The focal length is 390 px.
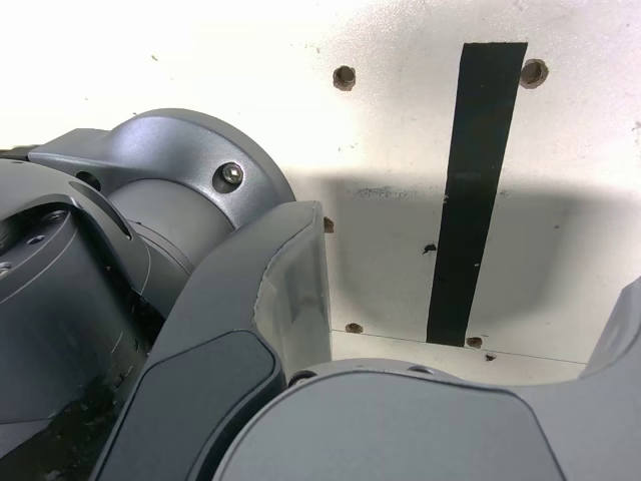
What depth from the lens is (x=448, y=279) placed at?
0.19 meters

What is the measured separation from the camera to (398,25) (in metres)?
0.13

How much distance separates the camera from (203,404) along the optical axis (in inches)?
2.48

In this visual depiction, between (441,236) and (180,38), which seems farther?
(441,236)

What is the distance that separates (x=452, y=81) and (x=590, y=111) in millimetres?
48

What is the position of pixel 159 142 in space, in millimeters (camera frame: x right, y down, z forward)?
(-65, -41, 161)

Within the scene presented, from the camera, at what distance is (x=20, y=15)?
0.16 metres

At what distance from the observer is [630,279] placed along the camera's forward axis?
0.545 ft

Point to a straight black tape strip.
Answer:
(478, 180)

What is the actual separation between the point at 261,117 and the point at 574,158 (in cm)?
12.1

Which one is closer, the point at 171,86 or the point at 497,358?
the point at 171,86

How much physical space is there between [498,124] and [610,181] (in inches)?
1.90

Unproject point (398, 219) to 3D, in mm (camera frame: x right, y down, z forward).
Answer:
(36, -9, 175)

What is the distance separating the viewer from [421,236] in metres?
0.18

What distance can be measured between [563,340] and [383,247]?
0.10 meters

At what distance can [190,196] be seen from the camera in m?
0.16

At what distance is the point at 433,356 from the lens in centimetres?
22.2

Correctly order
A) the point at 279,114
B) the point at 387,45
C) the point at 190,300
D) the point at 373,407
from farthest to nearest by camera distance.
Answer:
the point at 279,114 → the point at 387,45 → the point at 190,300 → the point at 373,407
